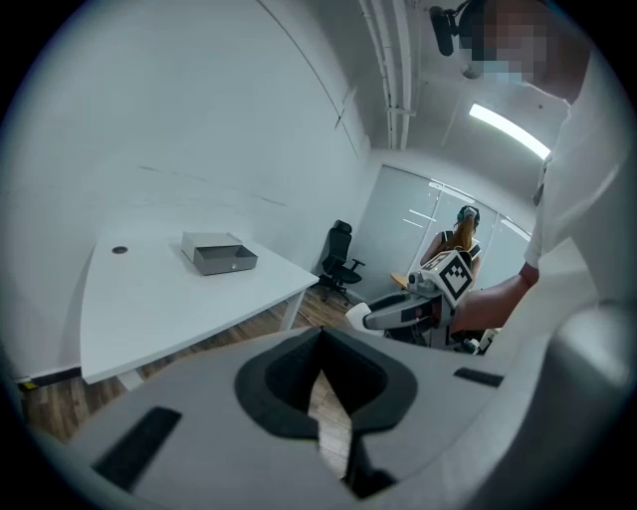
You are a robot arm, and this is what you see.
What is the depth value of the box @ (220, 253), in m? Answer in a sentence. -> The distance between the lens and the box @ (220, 253) is 0.559 m.
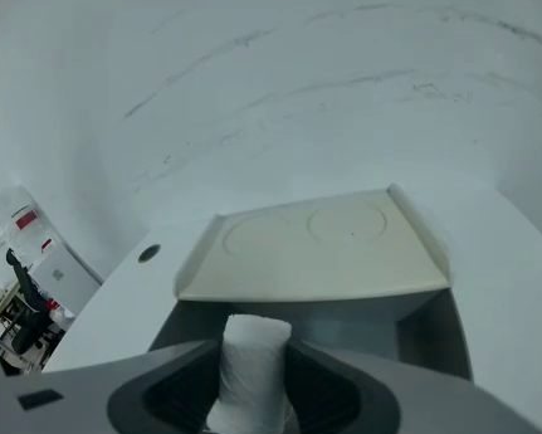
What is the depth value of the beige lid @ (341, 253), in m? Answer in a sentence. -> The distance between the lens and the beige lid @ (341, 253) is 0.144 m.
